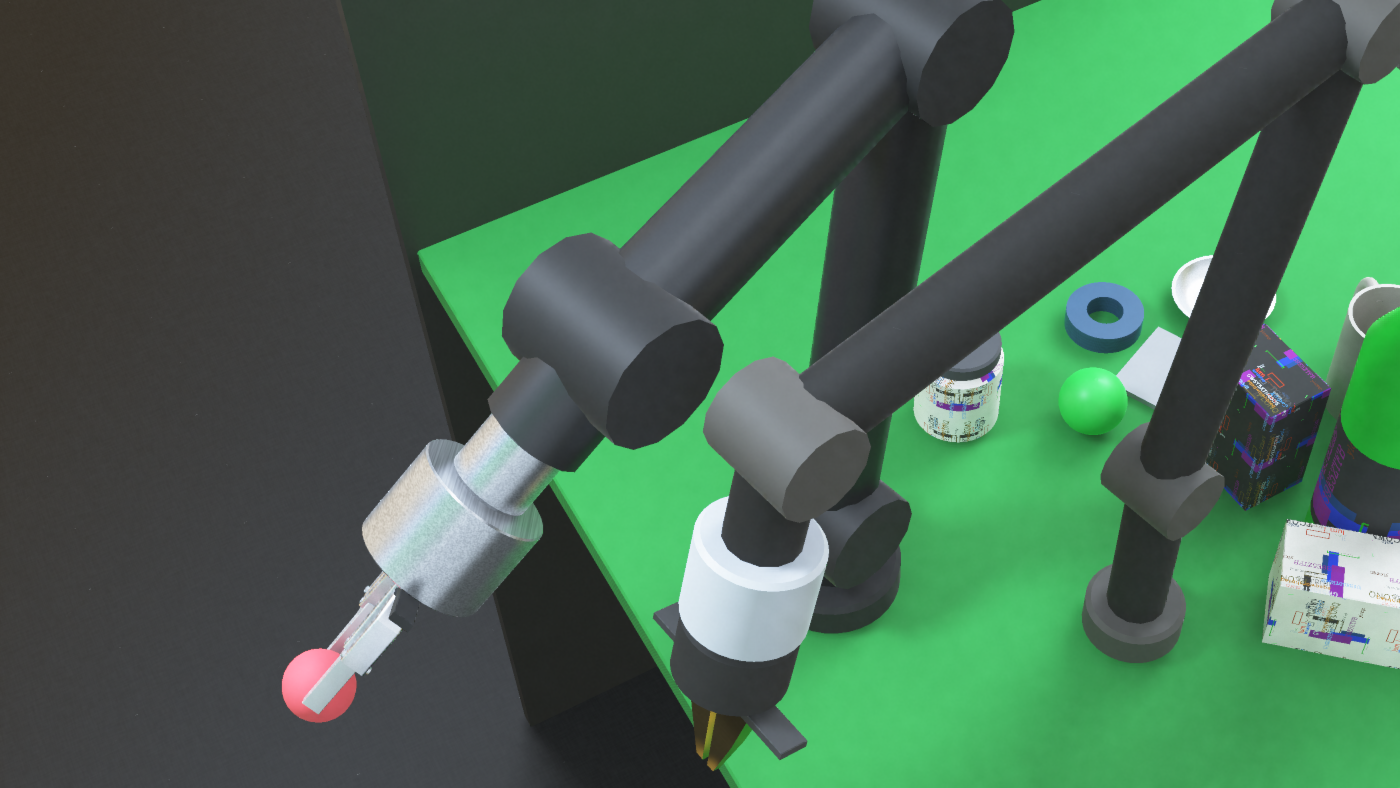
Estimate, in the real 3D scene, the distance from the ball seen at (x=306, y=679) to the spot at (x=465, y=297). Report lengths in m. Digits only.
0.69
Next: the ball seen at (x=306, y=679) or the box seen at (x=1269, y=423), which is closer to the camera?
ball
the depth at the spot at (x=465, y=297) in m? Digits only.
1.71
